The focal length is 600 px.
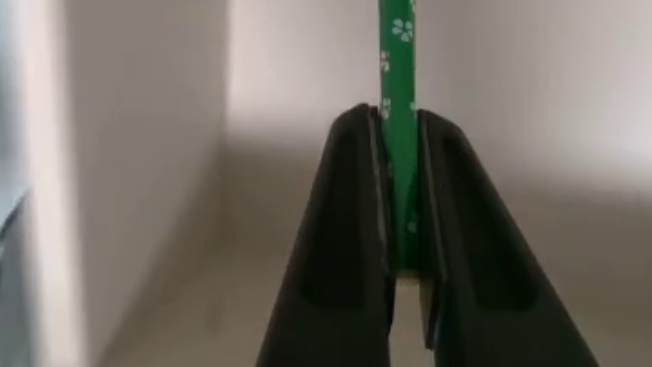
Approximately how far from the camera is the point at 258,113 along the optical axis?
32.6 cm

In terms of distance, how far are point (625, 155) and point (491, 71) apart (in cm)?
8.3

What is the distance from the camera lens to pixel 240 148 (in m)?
0.334

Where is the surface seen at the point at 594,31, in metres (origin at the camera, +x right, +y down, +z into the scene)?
(0.133, -0.075, 0.284)

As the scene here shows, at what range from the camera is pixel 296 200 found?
1.123 ft

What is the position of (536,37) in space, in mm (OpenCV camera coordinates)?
(107, -74, 291)

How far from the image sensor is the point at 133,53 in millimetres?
234

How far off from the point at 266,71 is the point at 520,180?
14.9 cm

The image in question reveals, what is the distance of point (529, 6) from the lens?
0.286 meters

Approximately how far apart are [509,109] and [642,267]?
11.2 cm

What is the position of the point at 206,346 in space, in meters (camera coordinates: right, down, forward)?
(-0.052, 0.071, 0.270)

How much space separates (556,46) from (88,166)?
22.3cm

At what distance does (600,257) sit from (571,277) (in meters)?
0.019

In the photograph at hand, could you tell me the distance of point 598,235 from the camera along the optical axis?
12.46 inches

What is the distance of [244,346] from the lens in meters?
0.272

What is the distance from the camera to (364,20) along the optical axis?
29.8 cm

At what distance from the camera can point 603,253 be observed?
1.045ft
